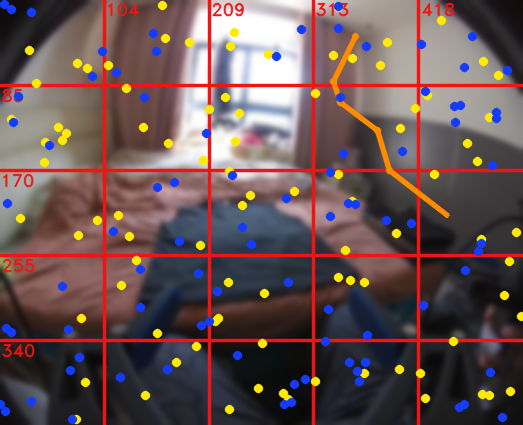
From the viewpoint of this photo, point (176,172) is 1.18 meters away.
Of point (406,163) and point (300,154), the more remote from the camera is point (300,154).
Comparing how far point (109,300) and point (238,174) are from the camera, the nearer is point (109,300).
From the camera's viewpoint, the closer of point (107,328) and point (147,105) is point (107,328).
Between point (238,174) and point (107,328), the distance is 1.26 meters.
